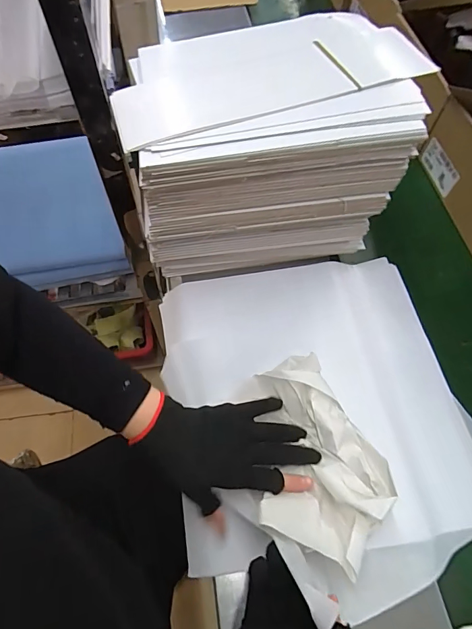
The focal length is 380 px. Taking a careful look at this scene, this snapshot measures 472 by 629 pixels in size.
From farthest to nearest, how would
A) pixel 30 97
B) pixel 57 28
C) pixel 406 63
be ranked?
pixel 406 63 → pixel 30 97 → pixel 57 28

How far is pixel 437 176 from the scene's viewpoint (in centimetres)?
70.6

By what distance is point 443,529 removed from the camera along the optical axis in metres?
0.472

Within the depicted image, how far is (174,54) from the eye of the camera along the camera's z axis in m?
0.458

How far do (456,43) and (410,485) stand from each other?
0.684m

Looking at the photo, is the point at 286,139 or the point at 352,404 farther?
the point at 352,404

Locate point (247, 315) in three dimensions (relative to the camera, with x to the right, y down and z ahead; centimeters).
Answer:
(1.5, -0.1, 54.5)

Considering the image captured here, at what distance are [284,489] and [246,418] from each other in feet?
0.255

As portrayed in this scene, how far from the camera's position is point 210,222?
0.474m

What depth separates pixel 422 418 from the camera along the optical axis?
1.747 feet

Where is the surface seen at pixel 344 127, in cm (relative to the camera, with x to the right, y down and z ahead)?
(11.3, -19.9, 40.5)

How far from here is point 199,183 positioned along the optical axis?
411mm

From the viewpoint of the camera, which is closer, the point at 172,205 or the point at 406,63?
the point at 172,205

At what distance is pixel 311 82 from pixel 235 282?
0.283m

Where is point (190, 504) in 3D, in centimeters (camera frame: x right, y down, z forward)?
(-4.9, 19.5, 40.9)

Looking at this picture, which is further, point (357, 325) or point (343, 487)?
point (357, 325)

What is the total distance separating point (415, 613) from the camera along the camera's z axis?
43.9 cm

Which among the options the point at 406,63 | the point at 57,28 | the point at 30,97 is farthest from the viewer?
the point at 406,63

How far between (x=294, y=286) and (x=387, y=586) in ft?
1.139

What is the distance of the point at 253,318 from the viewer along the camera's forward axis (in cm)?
54.3

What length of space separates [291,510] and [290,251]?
33.3 cm

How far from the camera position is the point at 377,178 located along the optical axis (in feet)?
1.483

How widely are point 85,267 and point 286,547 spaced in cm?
61.0
